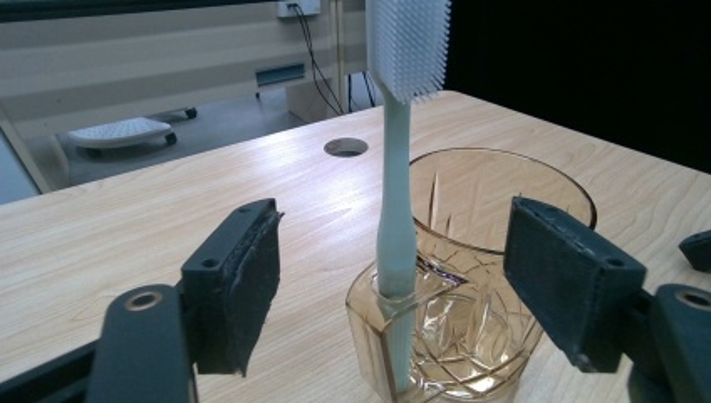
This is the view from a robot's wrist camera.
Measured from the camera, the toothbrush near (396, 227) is 4.2 inches away.
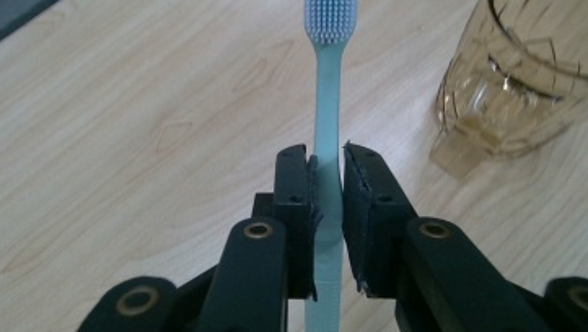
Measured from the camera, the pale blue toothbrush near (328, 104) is 4.4 inches away.
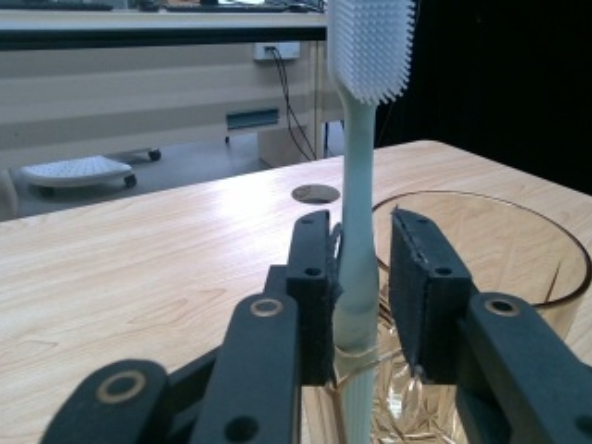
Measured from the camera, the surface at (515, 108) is 50.1 inches away.
